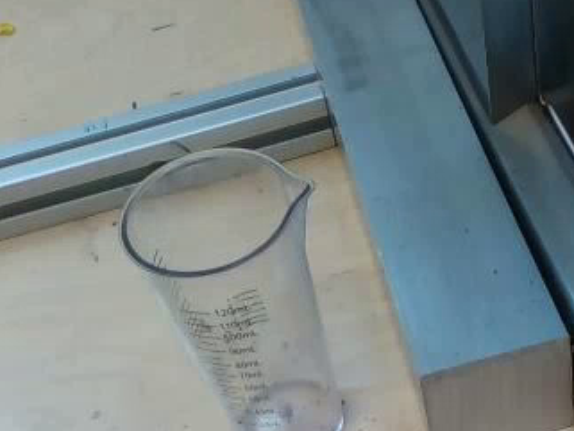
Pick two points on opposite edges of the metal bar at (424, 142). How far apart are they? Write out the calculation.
Actual span ≈ 5.0 cm
Edges: (349, 166), (472, 128)
Span in pixels = √((472 − 349)² + (166 − 128)²) = 129 px
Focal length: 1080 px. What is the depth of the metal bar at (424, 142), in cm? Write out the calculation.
Distance = focal length × actual span ÷ span in pixels = 1080 × 5.0 ÷ 129 = 41.9 cm
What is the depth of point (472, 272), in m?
0.375
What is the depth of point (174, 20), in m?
0.607
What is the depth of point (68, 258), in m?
0.491
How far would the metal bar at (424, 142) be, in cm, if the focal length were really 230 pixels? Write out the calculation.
Distance = focal length × actual span ÷ span in pixels = 230 × 5.0 ÷ 129 = 8.9 cm
